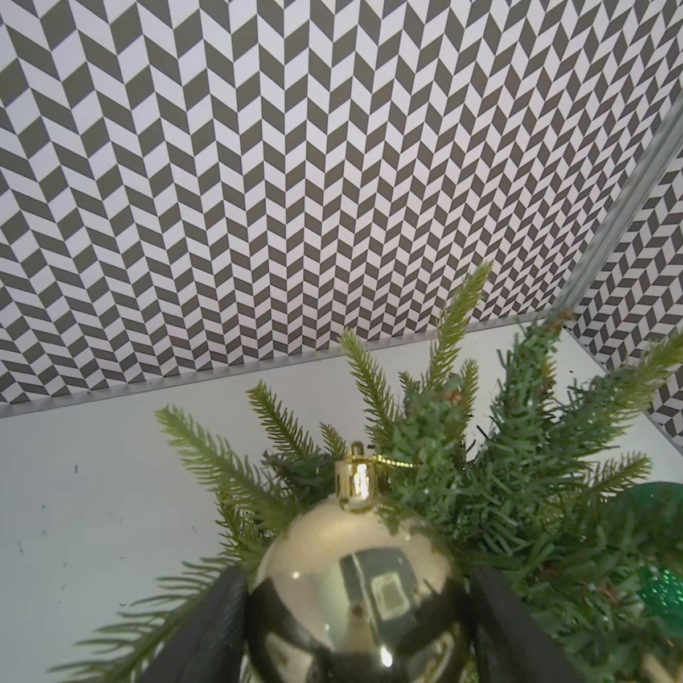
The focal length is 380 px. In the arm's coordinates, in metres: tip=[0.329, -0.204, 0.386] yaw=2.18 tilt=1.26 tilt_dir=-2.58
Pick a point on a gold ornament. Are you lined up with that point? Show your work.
Gold ornament: pixel (358, 592)
Spot straight below the gripper: (334, 577)
Gap right in the picture ≈ 0.003 m
Gap up in the picture ≈ -0.008 m
Picture right, in the arm's axes = (cos(yaw), sin(yaw)) = (cos(2.18), sin(2.18)) = (-0.572, 0.820)
Picture up, in the arm's axes = (-sin(yaw), cos(yaw)) = (-0.820, -0.572)
Move = gap right · picture right + gap up · picture up = 0.003 · (-0.572, 0.820) + (-0.008) · (-0.820, -0.572) = (0.005, 0.007) m
New position = tip + move = (0.329, -0.204) + (0.005, 0.007) = (0.334, -0.197) m
Distance to move = √(0.005² + 0.007²) = 0.009 m
Lined up (within 0.02 m)? 0.009 < 0.02, so yes
